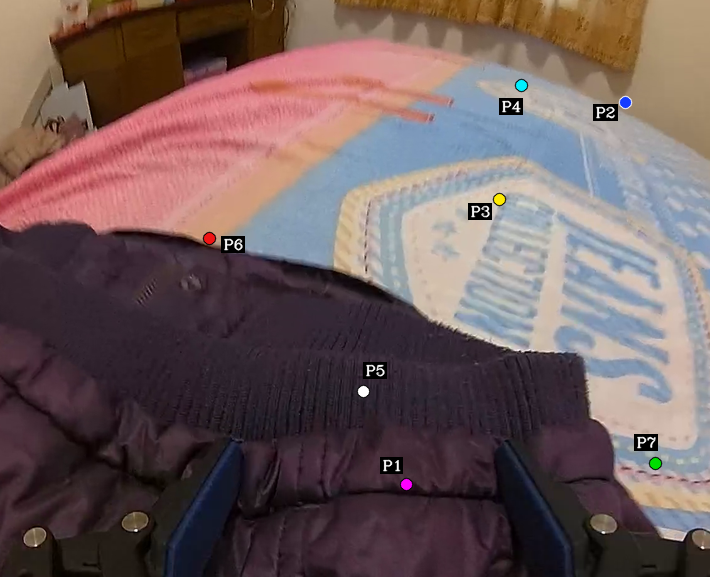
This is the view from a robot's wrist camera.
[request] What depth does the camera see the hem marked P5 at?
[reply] approximately 12.7 centimetres
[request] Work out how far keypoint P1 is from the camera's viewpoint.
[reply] approximately 10.2 centimetres
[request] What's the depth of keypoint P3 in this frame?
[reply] approximately 30.6 centimetres
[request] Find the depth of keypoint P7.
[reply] approximately 14.3 centimetres
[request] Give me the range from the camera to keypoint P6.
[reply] approximately 25.0 centimetres
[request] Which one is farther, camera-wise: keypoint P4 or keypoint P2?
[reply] keypoint P2
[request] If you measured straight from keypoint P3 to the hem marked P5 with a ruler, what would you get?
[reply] approximately 24.2 centimetres
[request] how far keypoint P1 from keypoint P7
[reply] approximately 15.7 centimetres
